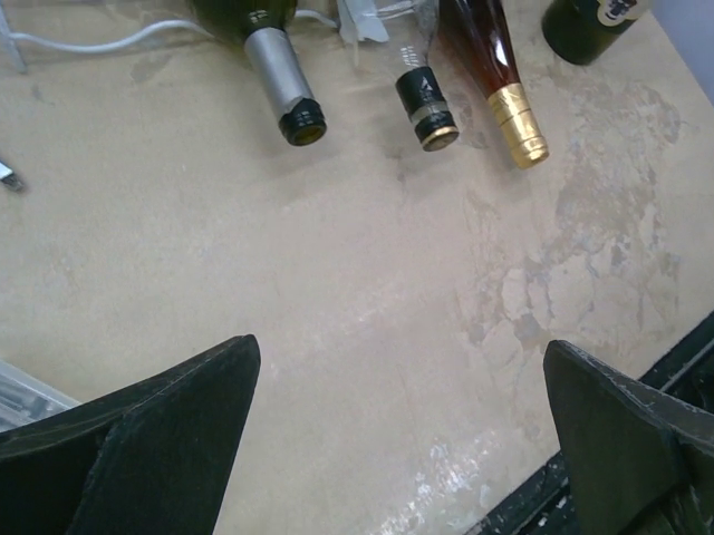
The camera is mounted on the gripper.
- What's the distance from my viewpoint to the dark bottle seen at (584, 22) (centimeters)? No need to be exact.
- Somewhere near 46 cm.
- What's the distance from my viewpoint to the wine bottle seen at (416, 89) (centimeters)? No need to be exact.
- Somewhere near 34 cm.
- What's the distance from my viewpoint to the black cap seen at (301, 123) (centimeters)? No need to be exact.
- Somewhere near 29 cm.
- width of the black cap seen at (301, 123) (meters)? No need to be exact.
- Close to 0.03 m.
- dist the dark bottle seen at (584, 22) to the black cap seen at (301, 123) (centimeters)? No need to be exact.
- 32 cm or so.
